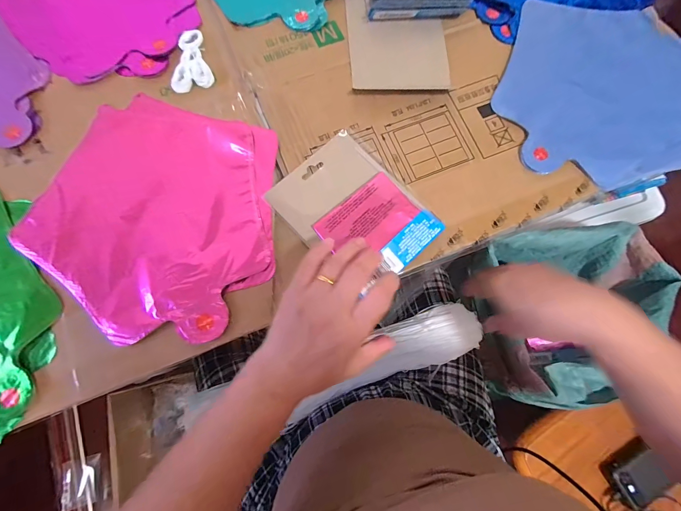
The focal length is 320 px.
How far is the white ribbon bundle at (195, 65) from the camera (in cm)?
36.1
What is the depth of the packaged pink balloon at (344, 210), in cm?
32.5
